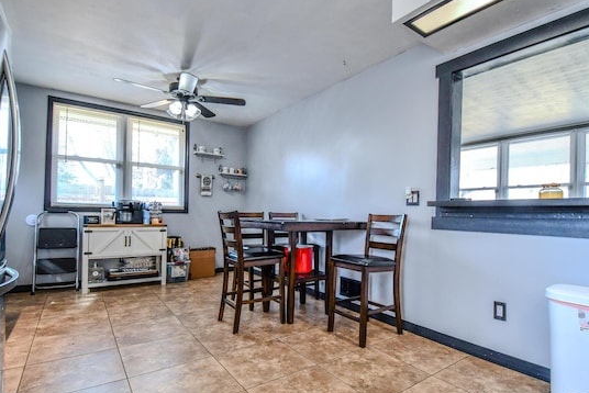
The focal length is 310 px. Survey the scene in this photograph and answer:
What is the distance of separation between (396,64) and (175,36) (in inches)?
78.9

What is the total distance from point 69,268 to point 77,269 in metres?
0.09

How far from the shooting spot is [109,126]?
4.70m

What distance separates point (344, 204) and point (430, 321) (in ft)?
4.90

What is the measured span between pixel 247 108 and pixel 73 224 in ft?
9.37

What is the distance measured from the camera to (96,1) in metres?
2.45

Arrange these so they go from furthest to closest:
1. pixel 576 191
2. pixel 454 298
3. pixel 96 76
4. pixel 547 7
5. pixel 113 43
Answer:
pixel 576 191
pixel 96 76
pixel 113 43
pixel 454 298
pixel 547 7

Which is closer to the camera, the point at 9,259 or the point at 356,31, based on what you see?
the point at 356,31

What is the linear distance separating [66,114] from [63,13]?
87.7 inches

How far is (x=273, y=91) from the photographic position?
4.04m

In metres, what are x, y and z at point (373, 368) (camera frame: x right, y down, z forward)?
(0.52, 1.13, 1.96)

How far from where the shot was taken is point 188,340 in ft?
8.06

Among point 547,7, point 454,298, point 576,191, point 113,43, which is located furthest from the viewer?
point 576,191

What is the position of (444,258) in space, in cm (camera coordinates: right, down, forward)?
(122, 50, 240)

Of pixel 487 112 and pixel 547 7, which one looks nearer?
pixel 547 7

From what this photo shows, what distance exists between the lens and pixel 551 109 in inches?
162

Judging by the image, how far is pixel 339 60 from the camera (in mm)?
3143

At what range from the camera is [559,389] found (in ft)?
4.88

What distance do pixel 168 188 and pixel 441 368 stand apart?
14.7 feet

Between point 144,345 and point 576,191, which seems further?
point 576,191

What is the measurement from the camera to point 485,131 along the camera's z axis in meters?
5.24

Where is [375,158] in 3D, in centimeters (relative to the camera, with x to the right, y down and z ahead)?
(83, -38, 310)

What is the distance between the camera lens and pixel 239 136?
5.69 meters
